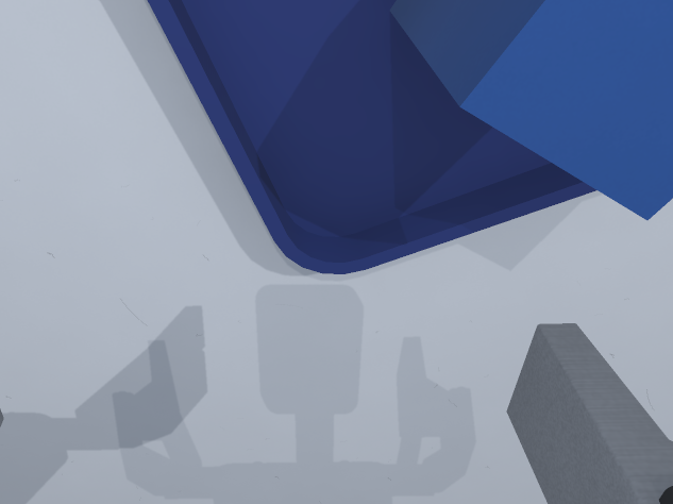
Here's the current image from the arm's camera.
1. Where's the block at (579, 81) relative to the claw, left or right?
right
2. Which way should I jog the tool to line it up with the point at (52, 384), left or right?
left
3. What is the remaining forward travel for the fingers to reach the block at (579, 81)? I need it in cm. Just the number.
3.6
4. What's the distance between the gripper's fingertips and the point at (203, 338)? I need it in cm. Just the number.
14.5
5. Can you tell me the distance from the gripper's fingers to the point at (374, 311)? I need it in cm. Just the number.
14.2
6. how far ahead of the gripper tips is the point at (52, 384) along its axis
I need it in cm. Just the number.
10.8
